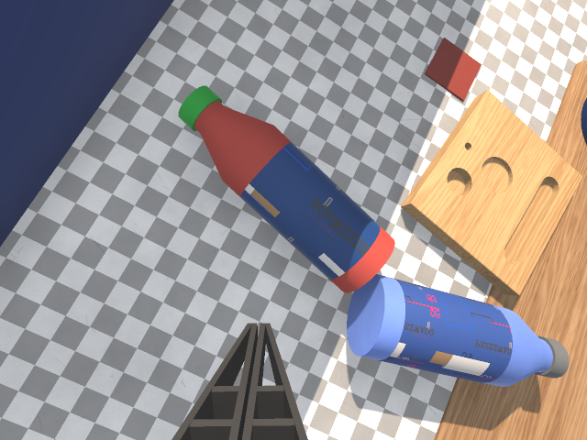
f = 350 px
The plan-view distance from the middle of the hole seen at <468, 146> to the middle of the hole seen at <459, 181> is 3 cm.
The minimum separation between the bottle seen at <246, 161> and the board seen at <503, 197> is 4 cm.
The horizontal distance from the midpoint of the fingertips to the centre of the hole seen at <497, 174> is 25 cm.
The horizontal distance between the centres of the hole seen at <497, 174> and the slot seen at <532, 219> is 5 cm.
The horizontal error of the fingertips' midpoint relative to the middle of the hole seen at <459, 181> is 21 cm.
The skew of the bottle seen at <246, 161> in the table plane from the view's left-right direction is 41 deg.
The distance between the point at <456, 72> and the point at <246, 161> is 24 cm.
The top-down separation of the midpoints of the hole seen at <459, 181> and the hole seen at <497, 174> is 4 cm.
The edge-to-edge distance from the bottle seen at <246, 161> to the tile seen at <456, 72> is 16 cm.
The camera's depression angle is 75 deg.
